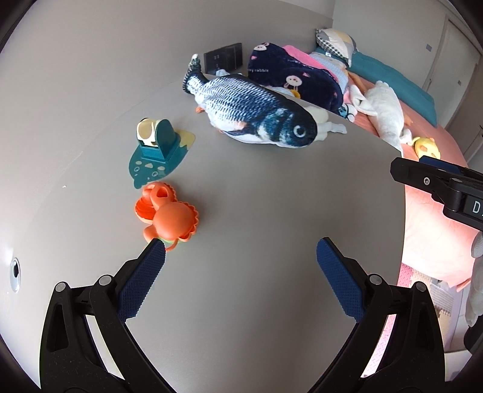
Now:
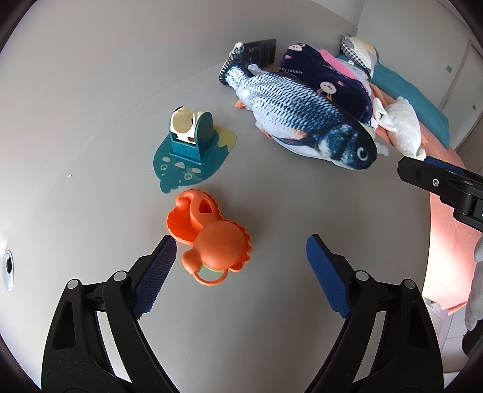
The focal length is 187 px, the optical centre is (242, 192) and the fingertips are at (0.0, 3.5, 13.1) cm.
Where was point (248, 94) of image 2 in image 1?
[203, 98]
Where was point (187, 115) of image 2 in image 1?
[149, 124]
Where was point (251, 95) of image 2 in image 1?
[204, 99]
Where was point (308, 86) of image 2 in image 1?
[252, 82]
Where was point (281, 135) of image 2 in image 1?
[228, 128]
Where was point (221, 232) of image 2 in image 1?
[173, 210]
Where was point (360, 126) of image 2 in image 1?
[299, 108]
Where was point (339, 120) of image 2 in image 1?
[275, 106]
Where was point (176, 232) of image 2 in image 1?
[143, 216]
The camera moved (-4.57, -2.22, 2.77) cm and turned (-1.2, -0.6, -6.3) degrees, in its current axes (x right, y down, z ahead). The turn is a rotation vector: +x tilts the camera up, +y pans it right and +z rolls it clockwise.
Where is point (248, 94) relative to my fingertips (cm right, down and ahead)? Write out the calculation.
Same point in image 1: (203, 98)
Lens distortion: too large to triangulate
Depth by eye ≈ 20.6 cm
Right of the camera ≈ 0.8 cm
Down from the camera ≈ -11.9 cm
Offset = (right, down, depth) − fingertips = (0.8, -11.9, 20.6) − (0.0, 3.5, 13.1) = (0.8, -15.4, 7.5) cm
Between the fingers? no
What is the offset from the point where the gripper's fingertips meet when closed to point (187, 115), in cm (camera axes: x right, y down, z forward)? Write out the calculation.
Same point in image 1: (149, 124)
Lens distortion: too large to triangulate
Depth by eye ≈ 15.6 cm
Right of the camera ≈ -5.0 cm
Down from the camera ≈ -7.0 cm
Offset = (right, down, depth) − fingertips = (-5.0, -7.0, 15.6) − (0.0, 3.5, 13.1) = (-5.0, -10.5, 2.5) cm
Between the fingers? no
